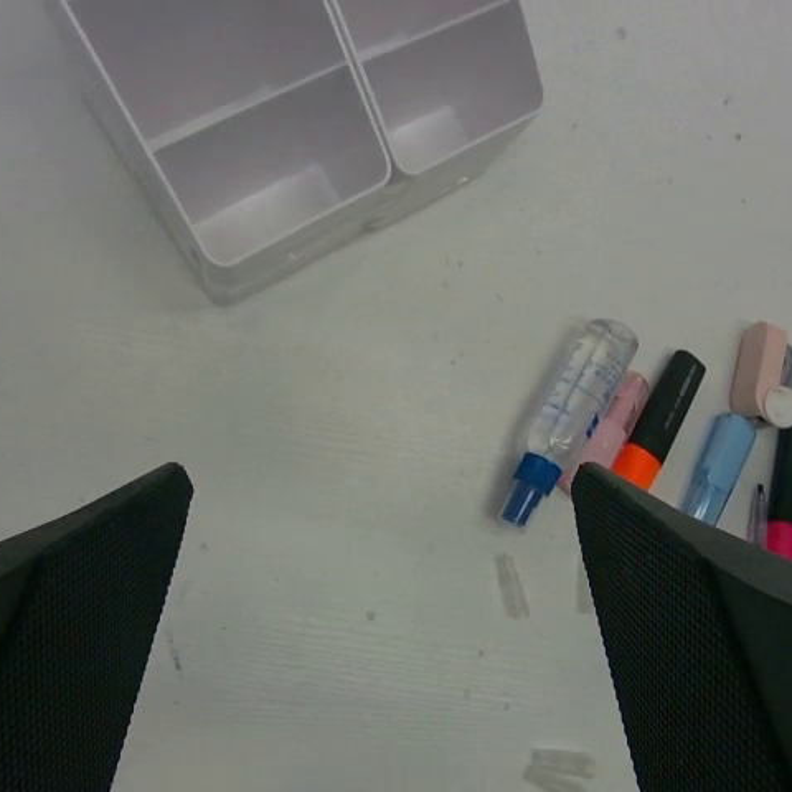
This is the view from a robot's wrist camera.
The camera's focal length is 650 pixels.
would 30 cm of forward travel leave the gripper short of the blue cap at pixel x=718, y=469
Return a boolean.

false

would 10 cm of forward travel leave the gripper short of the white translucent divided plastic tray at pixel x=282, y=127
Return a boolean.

true

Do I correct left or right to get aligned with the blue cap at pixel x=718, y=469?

right

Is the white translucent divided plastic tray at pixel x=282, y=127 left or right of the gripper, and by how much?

Maybe 4.7 cm left.

